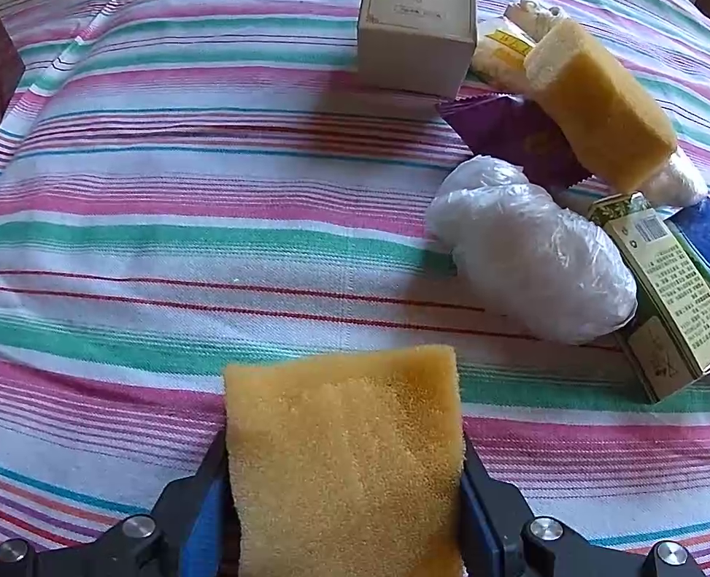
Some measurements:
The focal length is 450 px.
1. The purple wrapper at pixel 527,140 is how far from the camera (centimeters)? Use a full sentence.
The purple wrapper at pixel 527,140 lies at roughly 16.3 centimeters from the camera.
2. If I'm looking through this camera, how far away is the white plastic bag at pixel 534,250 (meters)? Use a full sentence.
The white plastic bag at pixel 534,250 appears at a camera distance of 0.123 meters.
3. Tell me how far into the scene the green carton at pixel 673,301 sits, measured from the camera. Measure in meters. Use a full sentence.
Looking through the camera, the green carton at pixel 673,301 is about 0.120 meters away.
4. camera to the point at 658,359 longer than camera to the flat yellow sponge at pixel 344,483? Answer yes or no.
Yes.
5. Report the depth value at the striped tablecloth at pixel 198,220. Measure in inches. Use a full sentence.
The striped tablecloth at pixel 198,220 is at a depth of 6.4 inches.
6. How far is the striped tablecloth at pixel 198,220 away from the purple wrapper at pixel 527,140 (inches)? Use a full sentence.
Taking depth into account, the striped tablecloth at pixel 198,220 and the purple wrapper at pixel 527,140 are 5.2 inches apart.
